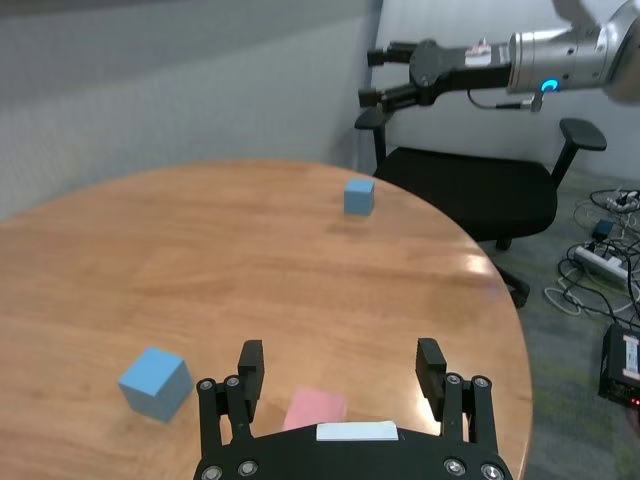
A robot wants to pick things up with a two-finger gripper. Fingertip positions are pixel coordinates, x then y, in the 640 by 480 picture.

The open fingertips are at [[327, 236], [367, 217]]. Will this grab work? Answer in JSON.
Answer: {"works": false, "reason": "misses"}

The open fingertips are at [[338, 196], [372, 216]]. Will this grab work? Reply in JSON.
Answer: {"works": true}

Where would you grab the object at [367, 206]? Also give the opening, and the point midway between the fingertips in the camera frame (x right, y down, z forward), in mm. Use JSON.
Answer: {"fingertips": [[337, 201], [381, 205]], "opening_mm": 52, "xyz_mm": [51, -47, 455]}

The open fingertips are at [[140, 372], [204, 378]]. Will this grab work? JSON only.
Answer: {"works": true}

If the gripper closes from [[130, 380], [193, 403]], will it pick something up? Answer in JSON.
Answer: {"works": true}

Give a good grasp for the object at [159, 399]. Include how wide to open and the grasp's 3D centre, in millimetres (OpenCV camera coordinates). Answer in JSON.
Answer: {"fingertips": [[118, 375], [208, 408]], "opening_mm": 75, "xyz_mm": [-103, 99, 262]}

